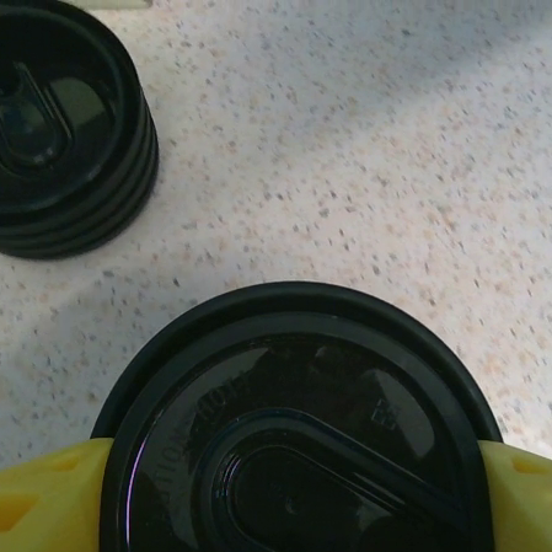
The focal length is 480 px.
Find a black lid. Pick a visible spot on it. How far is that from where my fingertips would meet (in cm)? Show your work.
Where the fingertips would meet: at (292, 470), depth ≈ 9.3 cm
Black lid: at (295, 449), depth ≈ 8.9 cm
Forward = object depth - fingertip depth = 8.9 - 9.3 = -0.4 cm
Right of the fingertips ≈ 0.0 cm
Down from the fingertips ≈ -0.5 cm
Total distance = sqrt(forward^2 + right^2 + down^2) = sqrt((-0.4)^2 + 0.0^2 + (-0.5)^2) = 0.6 cm
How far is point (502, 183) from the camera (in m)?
0.220
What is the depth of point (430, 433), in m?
0.089
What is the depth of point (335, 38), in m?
0.240
